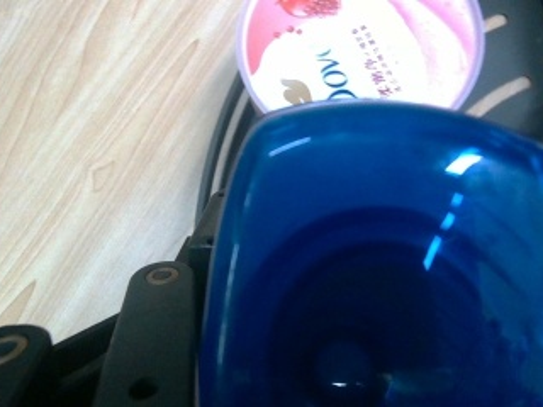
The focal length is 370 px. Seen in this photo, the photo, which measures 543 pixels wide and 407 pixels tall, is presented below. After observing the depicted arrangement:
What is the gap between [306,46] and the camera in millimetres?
145

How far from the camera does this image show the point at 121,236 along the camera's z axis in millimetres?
218

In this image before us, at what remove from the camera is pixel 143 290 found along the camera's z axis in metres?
0.070

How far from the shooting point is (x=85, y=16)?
244 mm

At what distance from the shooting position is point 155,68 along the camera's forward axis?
0.762 feet

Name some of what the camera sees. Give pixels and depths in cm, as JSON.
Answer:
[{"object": "blue-capped bottle", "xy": [399, 262], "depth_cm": 7.2}]

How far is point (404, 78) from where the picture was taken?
139mm

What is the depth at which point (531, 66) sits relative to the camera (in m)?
0.203

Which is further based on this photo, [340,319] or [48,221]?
[48,221]

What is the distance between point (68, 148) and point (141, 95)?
0.183 feet

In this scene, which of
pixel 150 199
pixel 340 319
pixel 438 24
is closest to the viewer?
pixel 340 319

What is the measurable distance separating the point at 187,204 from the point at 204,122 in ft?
0.165

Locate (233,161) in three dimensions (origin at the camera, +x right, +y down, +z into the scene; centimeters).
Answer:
(-2.1, -2.3, 20.7)

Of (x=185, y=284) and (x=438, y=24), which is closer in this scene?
(x=185, y=284)

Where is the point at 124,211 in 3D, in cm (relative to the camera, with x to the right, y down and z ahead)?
(-8.7, 0.5, 22.0)

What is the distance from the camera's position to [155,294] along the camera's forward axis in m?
0.069

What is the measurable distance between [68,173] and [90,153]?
0.018 meters

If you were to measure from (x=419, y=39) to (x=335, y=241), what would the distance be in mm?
109
